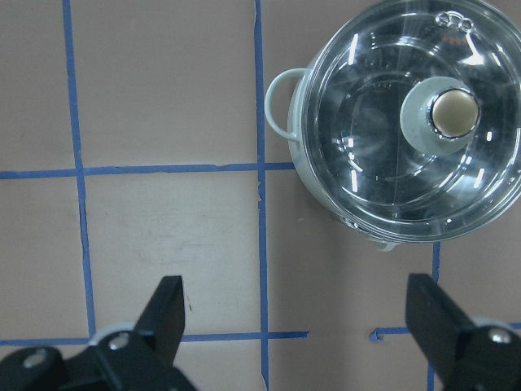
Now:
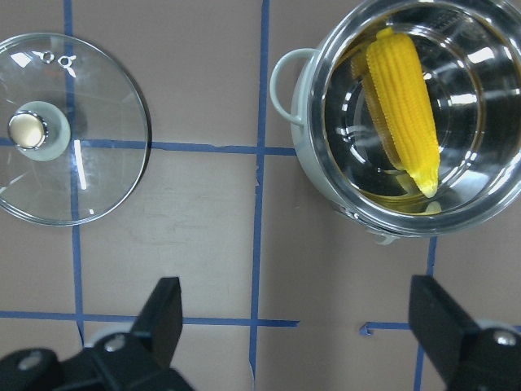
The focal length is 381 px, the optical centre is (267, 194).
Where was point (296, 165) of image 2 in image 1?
[296, 179]
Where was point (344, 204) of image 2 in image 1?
[343, 215]
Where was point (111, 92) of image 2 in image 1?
[113, 120]
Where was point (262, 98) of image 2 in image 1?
[259, 117]
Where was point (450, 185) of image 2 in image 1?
[446, 190]
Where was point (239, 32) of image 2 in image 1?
[233, 55]
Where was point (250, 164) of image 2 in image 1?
[252, 181]
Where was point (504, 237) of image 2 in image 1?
[507, 237]
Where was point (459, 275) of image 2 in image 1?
[465, 277]
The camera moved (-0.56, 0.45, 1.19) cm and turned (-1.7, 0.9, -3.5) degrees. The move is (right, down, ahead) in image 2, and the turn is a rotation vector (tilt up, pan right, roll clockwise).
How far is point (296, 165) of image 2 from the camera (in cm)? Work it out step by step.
Same point in image 1: (296, 179)
Lens distortion: small
Corrected for the turn = (296, 179) rotated by (1.7, -0.9, 3.5) degrees = (291, 169)
Shift in x = 291 - 296 = -5 px, too small to triangulate
Estimated depth ≈ 49.6 cm
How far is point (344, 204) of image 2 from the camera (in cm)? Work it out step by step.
Same point in image 1: (343, 215)
Lens distortion: small
Corrected for the turn = (343, 215) rotated by (1.7, -0.9, 3.5) degrees = (336, 208)
Shift in x = 336 - 344 = -8 px, too small to triangulate
Estimated depth ≈ 37.9 cm
